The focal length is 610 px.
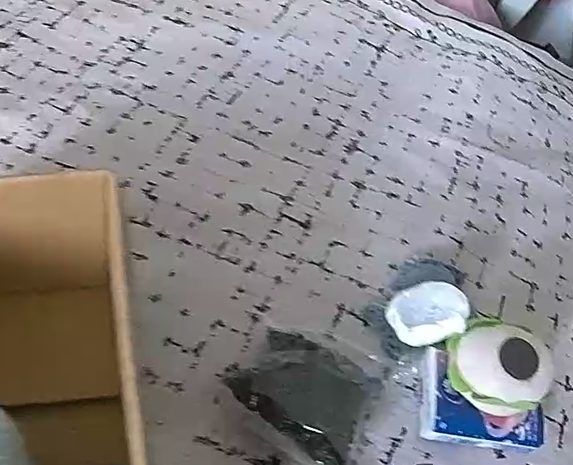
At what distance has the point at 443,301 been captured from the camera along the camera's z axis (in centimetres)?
31.4

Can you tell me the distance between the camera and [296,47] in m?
0.54

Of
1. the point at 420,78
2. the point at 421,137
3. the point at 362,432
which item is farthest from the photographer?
the point at 420,78

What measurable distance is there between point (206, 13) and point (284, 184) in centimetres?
22.2

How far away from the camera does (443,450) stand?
315 mm

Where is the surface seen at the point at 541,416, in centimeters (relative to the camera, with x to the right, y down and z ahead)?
(15.1, 10.3, 31.9)

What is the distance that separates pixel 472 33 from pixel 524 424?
0.46m

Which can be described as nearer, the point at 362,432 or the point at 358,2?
the point at 362,432

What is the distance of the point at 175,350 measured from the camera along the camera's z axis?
32.7 centimetres

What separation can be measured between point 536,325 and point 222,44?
1.139ft

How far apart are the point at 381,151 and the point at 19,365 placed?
309 mm

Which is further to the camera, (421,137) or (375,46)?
(375,46)

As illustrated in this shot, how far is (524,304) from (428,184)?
0.12 m

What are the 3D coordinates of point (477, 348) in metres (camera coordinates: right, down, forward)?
(0.102, 0.059, 0.306)

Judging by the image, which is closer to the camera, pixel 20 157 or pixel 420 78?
pixel 20 157

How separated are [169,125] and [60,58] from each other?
12.7 centimetres

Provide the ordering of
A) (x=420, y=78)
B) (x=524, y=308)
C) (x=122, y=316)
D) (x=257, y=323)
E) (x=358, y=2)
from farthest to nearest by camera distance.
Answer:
(x=358, y=2)
(x=420, y=78)
(x=524, y=308)
(x=257, y=323)
(x=122, y=316)

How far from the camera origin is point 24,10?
1.616 ft

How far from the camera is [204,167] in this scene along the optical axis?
41.9 centimetres

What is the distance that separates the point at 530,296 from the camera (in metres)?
0.40

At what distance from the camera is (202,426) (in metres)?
0.30

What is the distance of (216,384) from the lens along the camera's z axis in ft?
1.04

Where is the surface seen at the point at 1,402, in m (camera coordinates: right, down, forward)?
(-0.150, 0.085, 0.281)
